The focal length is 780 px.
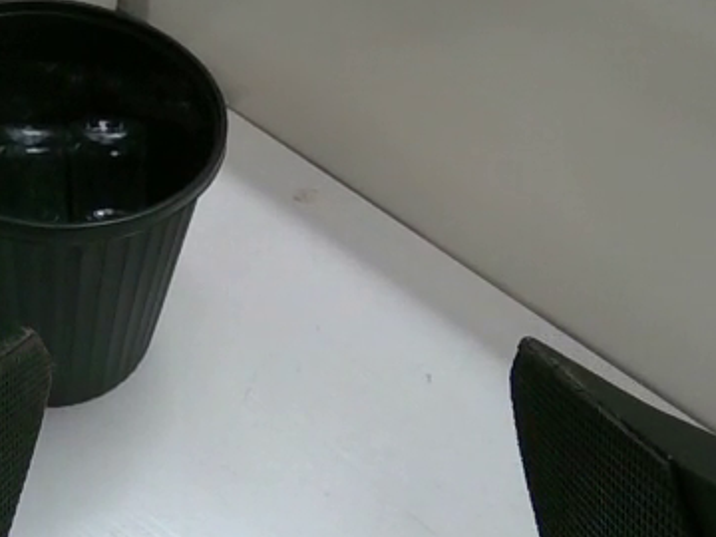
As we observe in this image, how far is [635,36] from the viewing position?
2.185 ft

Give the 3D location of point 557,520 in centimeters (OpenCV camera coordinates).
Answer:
(3.1, 4.0, 12.4)

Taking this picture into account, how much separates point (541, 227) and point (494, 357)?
0.487 feet

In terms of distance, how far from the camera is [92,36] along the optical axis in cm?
61.0

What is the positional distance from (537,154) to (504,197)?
0.07 metres

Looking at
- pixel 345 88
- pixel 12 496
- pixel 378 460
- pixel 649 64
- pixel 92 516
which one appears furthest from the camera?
pixel 345 88

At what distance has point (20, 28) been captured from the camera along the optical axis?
584 millimetres

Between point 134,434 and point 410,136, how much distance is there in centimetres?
42.6

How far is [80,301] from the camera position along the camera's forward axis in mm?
536

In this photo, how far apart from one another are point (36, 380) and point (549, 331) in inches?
32.06

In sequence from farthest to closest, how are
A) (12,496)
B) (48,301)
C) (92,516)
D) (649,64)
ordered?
(649,64) > (92,516) > (48,301) > (12,496)

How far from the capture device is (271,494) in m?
0.68

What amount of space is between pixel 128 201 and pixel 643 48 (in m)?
0.45

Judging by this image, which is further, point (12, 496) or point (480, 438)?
point (480, 438)

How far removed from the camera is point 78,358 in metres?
0.61

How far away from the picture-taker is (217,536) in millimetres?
644

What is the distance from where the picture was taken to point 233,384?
2.422ft

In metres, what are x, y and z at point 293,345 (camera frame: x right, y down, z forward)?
(-0.066, 0.077, 0.788)

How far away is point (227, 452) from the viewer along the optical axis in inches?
27.31

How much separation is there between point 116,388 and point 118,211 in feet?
0.54

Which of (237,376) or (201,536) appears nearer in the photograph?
(201,536)

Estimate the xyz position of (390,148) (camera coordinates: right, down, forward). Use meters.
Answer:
(0.036, -0.135, 0.882)
